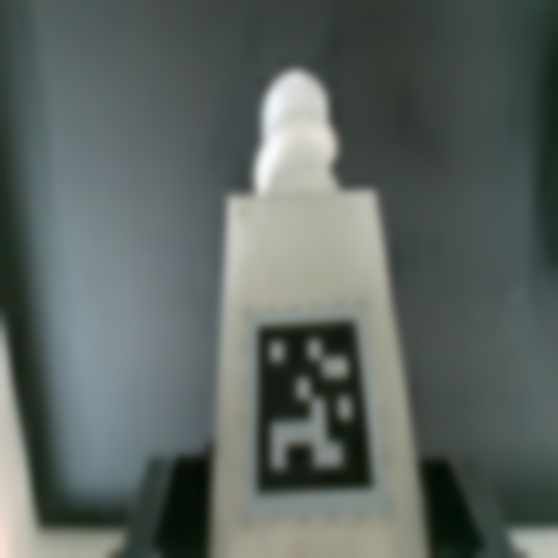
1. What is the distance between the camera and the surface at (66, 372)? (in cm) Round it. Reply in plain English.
The surface at (66, 372) sits 18 cm from the camera.
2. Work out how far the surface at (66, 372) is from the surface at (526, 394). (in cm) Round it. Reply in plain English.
The real-world distance between the surface at (66, 372) and the surface at (526, 394) is approximately 21 cm.
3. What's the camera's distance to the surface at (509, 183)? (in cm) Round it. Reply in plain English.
Seen from the camera, the surface at (509, 183) lies at a depth of 15 cm.
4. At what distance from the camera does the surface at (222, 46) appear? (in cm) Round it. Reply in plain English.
The surface at (222, 46) sits 15 cm from the camera.
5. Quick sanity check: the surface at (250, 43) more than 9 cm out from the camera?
yes
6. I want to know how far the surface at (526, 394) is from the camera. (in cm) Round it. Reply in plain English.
The photo places the surface at (526, 394) at a depth of 17 cm.
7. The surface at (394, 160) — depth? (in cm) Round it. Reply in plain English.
In this image, the depth of the surface at (394, 160) is roughly 16 cm.
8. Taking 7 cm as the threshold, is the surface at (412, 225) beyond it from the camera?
yes
